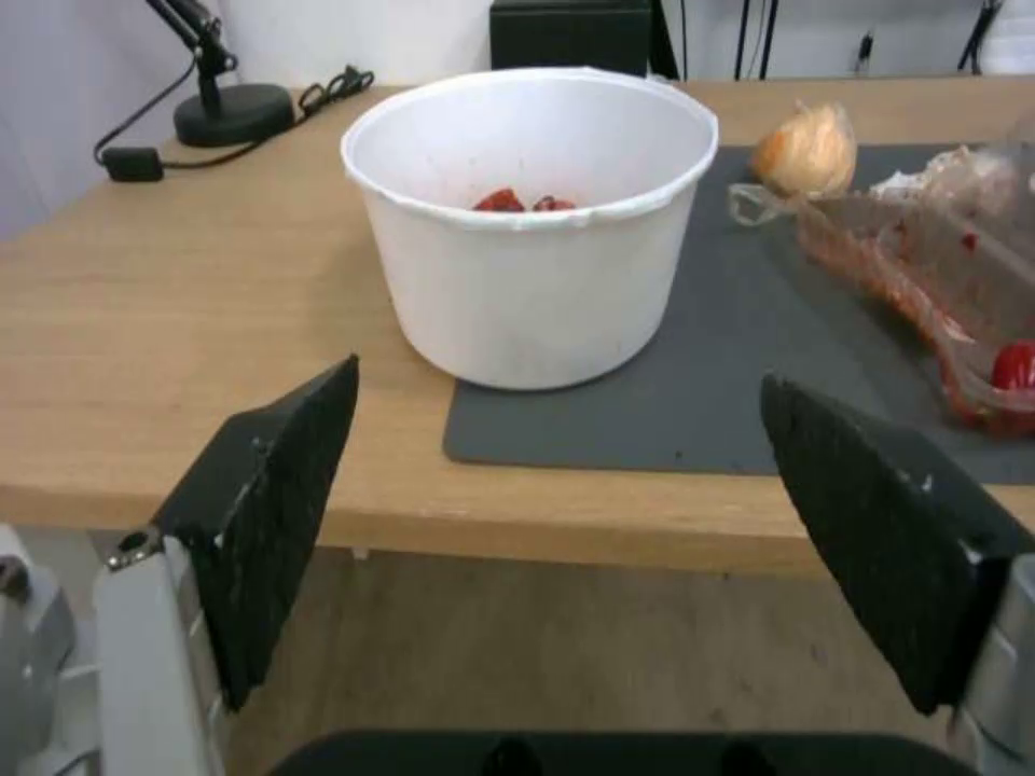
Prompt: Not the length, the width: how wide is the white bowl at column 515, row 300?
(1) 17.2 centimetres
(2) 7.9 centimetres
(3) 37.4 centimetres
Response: (1)

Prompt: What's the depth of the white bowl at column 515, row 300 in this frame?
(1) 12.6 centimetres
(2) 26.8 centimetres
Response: (2)

